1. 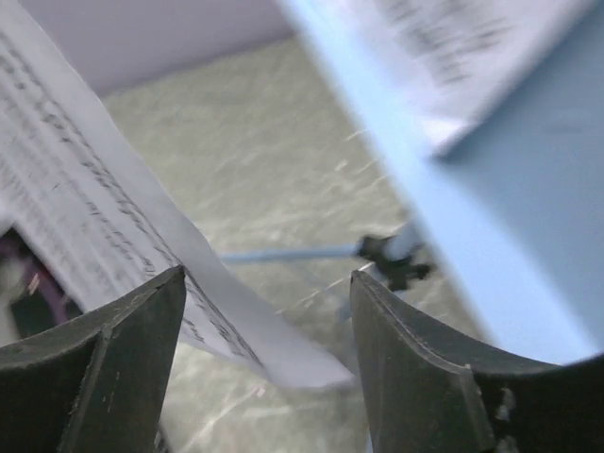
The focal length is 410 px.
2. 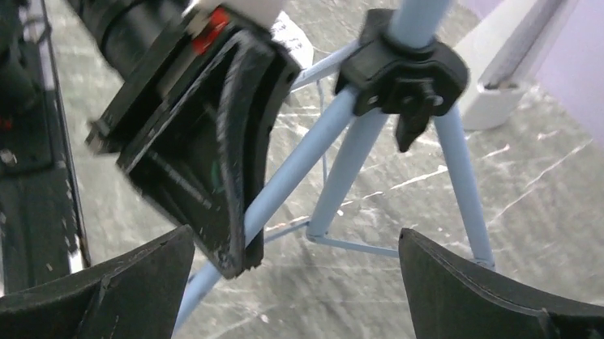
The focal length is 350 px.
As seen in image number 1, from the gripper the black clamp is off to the right.
